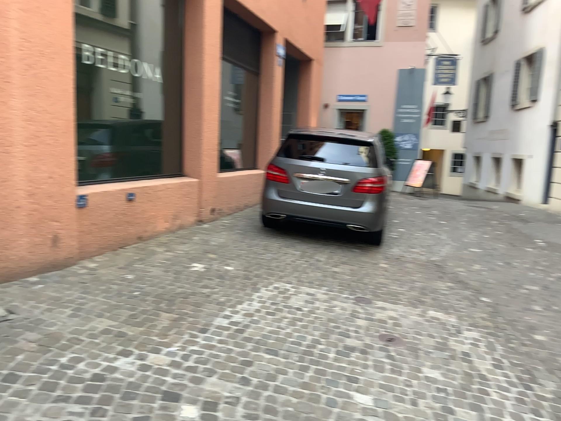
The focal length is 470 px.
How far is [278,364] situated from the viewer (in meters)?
2.88

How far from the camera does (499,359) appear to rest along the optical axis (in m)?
3.38

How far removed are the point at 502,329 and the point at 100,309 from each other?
10.7 ft

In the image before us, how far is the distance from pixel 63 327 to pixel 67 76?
2.07 meters

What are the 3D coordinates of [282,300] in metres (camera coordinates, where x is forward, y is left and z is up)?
(3.99, -0.06, -0.77)

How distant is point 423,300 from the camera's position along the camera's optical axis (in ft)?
14.6

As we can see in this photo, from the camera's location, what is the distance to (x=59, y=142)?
3.86 m

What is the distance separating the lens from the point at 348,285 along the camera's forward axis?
4641mm

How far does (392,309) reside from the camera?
162 inches

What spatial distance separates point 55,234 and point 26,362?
5.53ft

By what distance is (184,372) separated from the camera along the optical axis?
2629 mm

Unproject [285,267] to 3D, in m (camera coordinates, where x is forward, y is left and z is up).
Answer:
(4.95, -0.10, -0.60)

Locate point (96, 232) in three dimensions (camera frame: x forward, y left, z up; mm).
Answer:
(4484, 1730, -209)

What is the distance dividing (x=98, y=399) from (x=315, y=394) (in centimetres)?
114

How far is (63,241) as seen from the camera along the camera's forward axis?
404 centimetres

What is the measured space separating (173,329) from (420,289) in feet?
8.87

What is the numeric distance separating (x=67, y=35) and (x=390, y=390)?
3592 millimetres

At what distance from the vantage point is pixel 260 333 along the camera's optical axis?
3.29m
